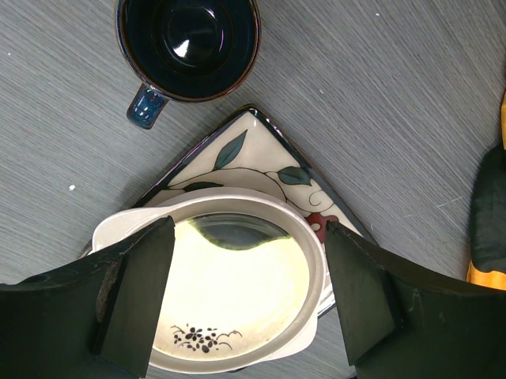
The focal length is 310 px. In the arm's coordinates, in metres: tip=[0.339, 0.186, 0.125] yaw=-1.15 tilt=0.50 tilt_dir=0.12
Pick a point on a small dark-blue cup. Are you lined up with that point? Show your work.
Small dark-blue cup: pixel (190, 49)
Spot straight below the gripper: (230, 164)
Error right in the picture ≈ -0.024 m
Error up in the picture ≈ 0.080 m
Picture right, in the arm's axes = (cos(yaw), sin(yaw)) = (cos(-1.15), sin(-1.15)) = (0.408, -0.913)
Picture up, in the arm's axes = (-sin(yaw), cos(yaw)) = (0.913, 0.408)
Move = error right × picture right + error up × picture up = -0.024 × (0.408, -0.913) + 0.080 × (0.913, 0.408) = (0.063, 0.055) m
Goal = tip + move = (0.339, 0.186) + (0.063, 0.055) = (0.402, 0.241) m
Distance to move = √(0.063² + 0.055²) = 0.084 m
Lined up (within 0.02 m)? 0.084 ≥ 0.02, so no
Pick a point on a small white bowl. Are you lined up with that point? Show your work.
Small white bowl: pixel (269, 311)
Spot straight below the gripper: (230, 164)
Error right in the picture ≈ 0.031 m
Error up in the picture ≈ -0.138 m
Picture right, in the arm's axes = (cos(yaw), sin(yaw)) = (cos(-1.15), sin(-1.15)) = (0.408, -0.913)
Picture up, in the arm's axes = (-sin(yaw), cos(yaw)) = (0.913, 0.408)
Move = error right × picture right + error up × picture up = 0.031 × (0.408, -0.913) + (-0.138) × (0.913, 0.408) = (-0.113, -0.085) m
Goal = tip + move = (0.339, 0.186) + (-0.113, -0.085) = (0.226, 0.101) m
Distance to move = √((-0.113)² + (-0.085)²) = 0.141 m
Lined up (within 0.02 m)? 0.141 ≥ 0.02, so no
